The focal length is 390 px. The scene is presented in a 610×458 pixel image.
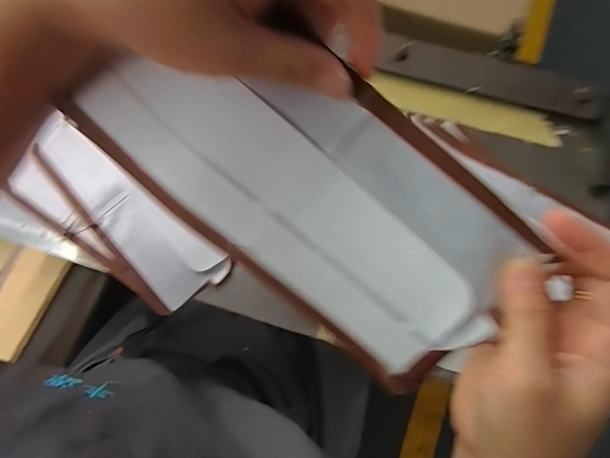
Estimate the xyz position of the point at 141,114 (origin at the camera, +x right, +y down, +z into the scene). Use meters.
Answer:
(-0.079, -0.056, 0.189)

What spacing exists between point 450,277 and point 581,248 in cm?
5.4

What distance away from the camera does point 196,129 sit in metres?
0.18

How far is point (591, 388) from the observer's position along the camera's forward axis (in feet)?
0.52

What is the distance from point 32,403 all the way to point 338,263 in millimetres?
173

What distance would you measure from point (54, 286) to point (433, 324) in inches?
18.68

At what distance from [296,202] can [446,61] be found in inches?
11.63

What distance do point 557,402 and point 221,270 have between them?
0.869ft

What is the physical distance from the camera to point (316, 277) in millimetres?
200

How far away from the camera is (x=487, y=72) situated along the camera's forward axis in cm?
38.4

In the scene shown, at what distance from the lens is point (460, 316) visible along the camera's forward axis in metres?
0.19

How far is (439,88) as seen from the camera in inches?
15.72

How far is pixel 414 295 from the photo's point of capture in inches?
7.58

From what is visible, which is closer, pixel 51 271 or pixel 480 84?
pixel 480 84

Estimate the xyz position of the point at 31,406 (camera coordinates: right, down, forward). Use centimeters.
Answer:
(-13.9, 9.0, 19.8)

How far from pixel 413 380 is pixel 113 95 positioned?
0.21 m

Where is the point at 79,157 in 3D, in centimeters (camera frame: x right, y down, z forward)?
(-22.2, -7.0, 38.3)

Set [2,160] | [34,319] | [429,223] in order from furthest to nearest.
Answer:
1. [34,319]
2. [2,160]
3. [429,223]

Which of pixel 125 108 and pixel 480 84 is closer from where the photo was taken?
pixel 125 108

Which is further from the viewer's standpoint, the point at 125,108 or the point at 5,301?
the point at 5,301

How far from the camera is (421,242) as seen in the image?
0.18 metres

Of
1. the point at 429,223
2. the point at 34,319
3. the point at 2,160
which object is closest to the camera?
the point at 429,223

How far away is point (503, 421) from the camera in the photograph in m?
0.17
